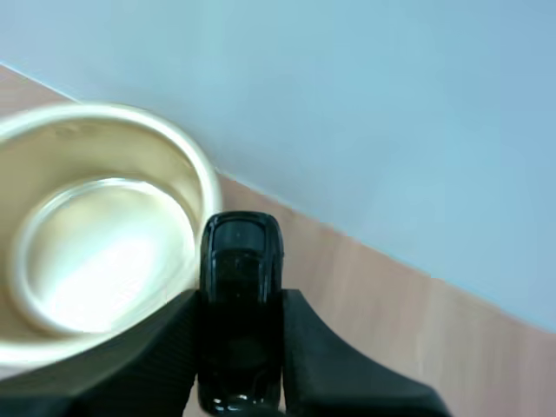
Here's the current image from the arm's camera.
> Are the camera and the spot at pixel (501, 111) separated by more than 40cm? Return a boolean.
False
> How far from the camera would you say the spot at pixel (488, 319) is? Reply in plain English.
Looking through the camera, the spot at pixel (488, 319) is about 26.5cm away.
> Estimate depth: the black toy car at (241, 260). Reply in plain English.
The z-distance from the camera to the black toy car at (241, 260) is 10.9cm.
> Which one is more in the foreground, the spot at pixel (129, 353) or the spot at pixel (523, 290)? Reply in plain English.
Measured from the camera, the closer of the spot at pixel (129, 353) and the spot at pixel (523, 290) is the spot at pixel (129, 353).
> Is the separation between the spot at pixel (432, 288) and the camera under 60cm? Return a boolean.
True
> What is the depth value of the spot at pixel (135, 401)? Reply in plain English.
Judging by eye, the spot at pixel (135, 401) is 6.6cm from the camera.
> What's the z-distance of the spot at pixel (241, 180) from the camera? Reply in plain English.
The spot at pixel (241, 180) sits 29.8cm from the camera.
